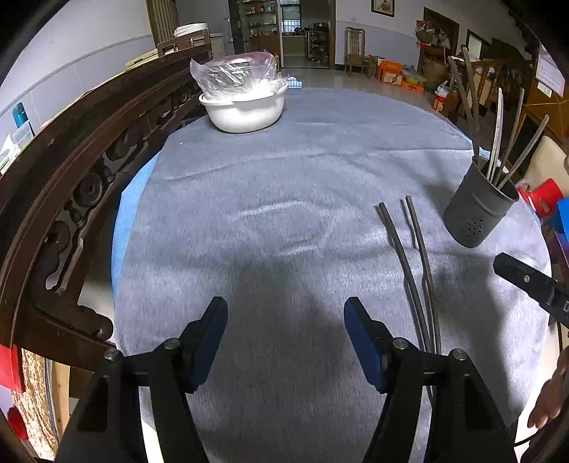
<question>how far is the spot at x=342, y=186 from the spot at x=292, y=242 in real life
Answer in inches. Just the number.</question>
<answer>4.6</answer>
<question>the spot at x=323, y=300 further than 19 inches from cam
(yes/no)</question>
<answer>no</answer>
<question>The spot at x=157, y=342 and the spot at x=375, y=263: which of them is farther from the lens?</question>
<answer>spot at x=375, y=263</answer>
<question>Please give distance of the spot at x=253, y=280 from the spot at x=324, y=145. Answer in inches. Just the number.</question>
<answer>10.7</answer>
